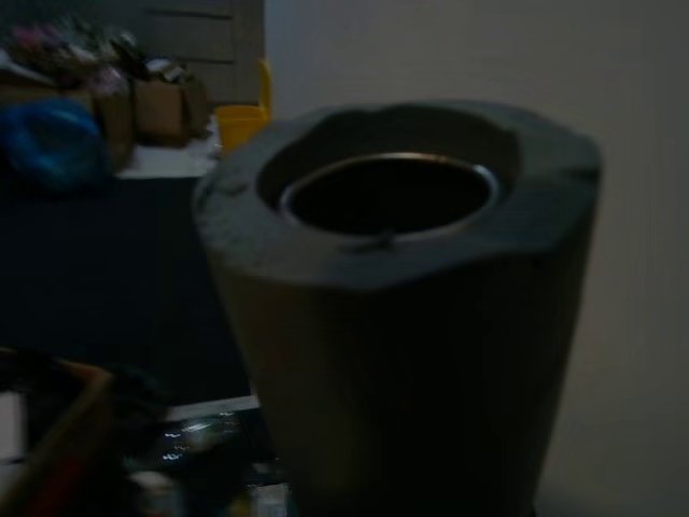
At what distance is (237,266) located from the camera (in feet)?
0.256

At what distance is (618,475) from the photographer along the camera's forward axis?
0.988ft

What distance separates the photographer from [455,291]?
76mm

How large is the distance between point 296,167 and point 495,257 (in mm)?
58

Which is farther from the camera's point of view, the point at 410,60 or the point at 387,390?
the point at 410,60

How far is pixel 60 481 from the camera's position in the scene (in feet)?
2.061

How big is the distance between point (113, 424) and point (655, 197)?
0.805m

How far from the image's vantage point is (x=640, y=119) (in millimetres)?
267

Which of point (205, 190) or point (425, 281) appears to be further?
point (205, 190)

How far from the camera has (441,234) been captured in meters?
0.079

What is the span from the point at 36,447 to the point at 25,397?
7.5 cm

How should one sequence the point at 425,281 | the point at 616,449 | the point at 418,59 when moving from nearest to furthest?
the point at 425,281 < the point at 616,449 < the point at 418,59

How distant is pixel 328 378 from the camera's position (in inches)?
3.14

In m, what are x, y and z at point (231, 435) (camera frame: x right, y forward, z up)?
(-0.203, 0.774, -0.319)

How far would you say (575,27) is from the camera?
30.6cm

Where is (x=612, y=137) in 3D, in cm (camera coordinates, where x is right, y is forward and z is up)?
(17.4, 28.7, 7.7)

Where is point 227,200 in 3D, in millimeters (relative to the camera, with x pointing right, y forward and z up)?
(-24, 90, 11)

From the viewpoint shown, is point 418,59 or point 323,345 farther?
point 418,59

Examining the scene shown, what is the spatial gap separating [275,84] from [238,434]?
3.750 ft

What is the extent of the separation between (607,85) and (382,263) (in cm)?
29.3

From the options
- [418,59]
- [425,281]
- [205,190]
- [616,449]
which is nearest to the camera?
[425,281]

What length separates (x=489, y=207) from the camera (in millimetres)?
96

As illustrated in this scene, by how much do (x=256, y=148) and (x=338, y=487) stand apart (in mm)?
81
